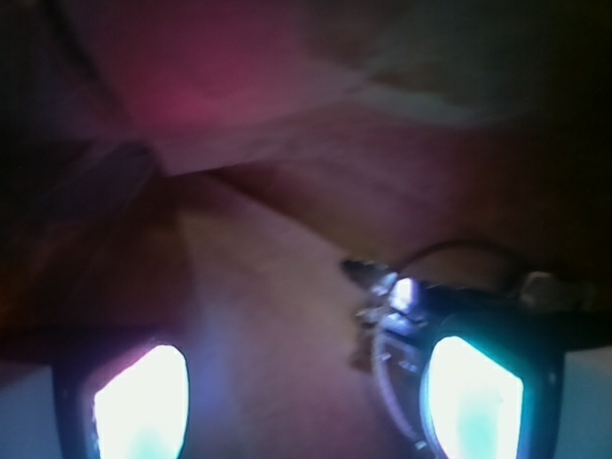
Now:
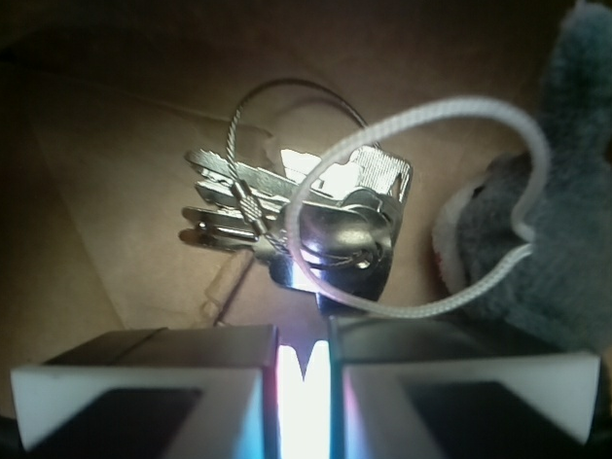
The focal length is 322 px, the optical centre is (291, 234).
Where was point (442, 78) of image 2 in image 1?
moved
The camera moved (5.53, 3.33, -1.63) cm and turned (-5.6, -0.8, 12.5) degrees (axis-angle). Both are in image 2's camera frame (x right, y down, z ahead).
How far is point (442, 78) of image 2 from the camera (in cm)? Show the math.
Match in image 1: it moved, so can't triangulate
Estimated depth ~ 8.5 cm
